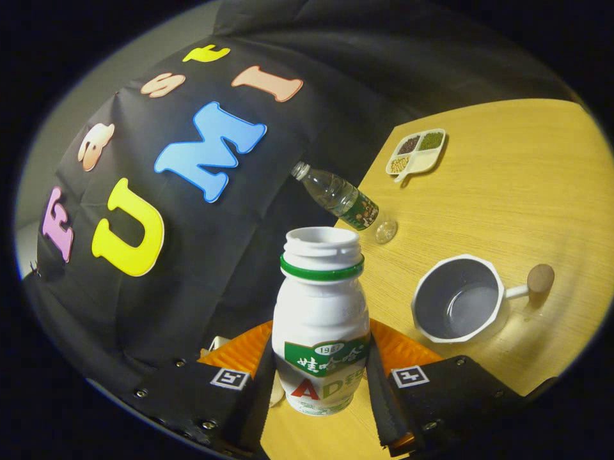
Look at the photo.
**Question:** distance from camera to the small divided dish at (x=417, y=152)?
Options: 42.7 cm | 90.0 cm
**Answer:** 42.7 cm

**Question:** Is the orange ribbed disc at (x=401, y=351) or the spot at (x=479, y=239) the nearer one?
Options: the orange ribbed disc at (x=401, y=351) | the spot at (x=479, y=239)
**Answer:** the orange ribbed disc at (x=401, y=351)

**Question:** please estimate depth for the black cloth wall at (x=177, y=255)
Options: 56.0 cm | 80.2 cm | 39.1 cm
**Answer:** 56.0 cm

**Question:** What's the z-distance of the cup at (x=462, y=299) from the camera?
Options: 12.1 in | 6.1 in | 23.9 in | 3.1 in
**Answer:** 6.1 in

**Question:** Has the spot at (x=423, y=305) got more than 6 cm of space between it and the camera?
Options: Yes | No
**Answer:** Yes

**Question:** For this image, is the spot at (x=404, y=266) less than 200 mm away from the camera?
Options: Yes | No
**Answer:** No

